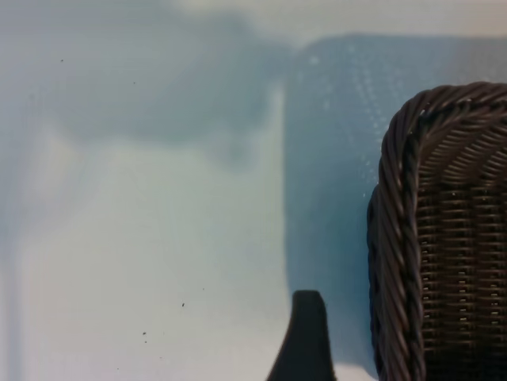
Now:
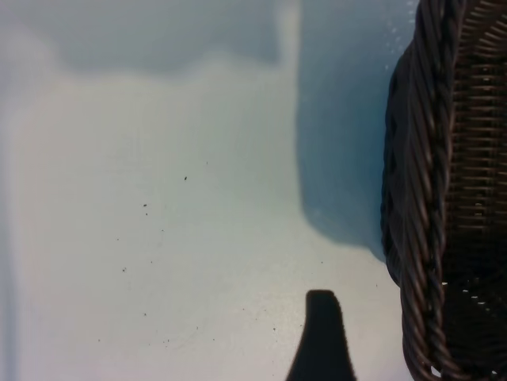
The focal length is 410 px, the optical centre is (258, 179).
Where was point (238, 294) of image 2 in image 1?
out of view
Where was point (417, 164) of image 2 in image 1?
[393, 298]
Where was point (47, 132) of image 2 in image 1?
[59, 264]
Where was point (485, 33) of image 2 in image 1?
[448, 166]
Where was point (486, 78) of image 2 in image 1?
[456, 203]
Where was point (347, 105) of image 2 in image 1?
[332, 228]
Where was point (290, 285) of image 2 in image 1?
out of view
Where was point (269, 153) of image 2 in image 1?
[262, 275]
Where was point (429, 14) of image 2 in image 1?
[391, 168]
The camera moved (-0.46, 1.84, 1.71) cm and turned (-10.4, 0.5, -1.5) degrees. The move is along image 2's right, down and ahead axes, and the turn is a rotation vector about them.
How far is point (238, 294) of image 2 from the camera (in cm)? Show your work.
In image 1: out of view, so can't triangulate
Depth ≈ 16.9 cm
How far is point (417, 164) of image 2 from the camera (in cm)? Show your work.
In image 1: (393, 298)
Lens distortion: small
With the camera's turn undone = (393, 298) rotated by (10.4, -0.5, 1.5) degrees = (382, 224)
Disparity in y = 224 - 164 = 60 px
Pixels from centre = 224 - 179 = 45 px
Depth = (focal length · move down - pixels from centre · move ahead) / disparity = (410 · 1.84 - 45 · 1.71) / 60 = (754.4 - 76.95) / 60 = 677.45 / 60 = 11.3 cm
